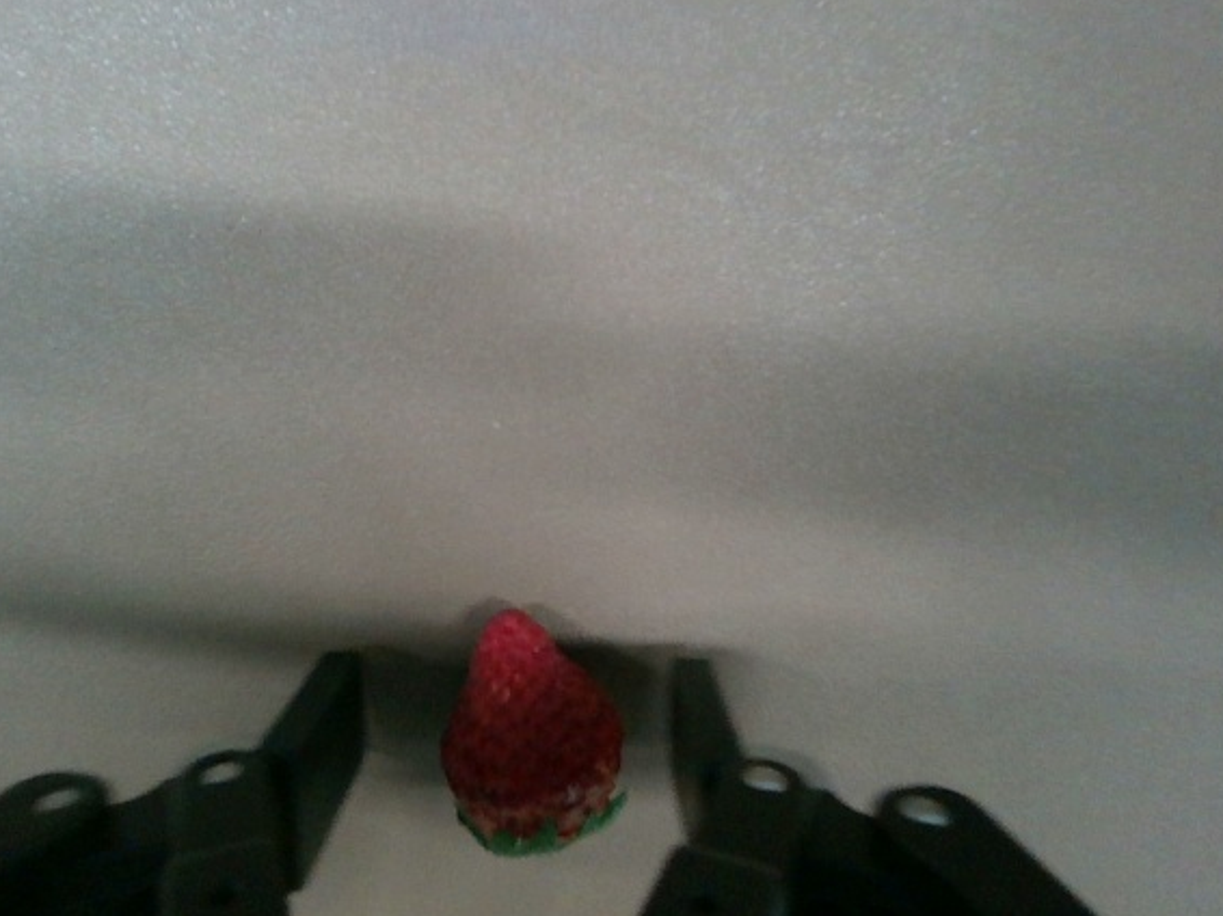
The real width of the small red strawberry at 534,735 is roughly 3.2 centimeters.
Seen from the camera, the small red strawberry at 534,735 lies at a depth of 13.5 centimeters.
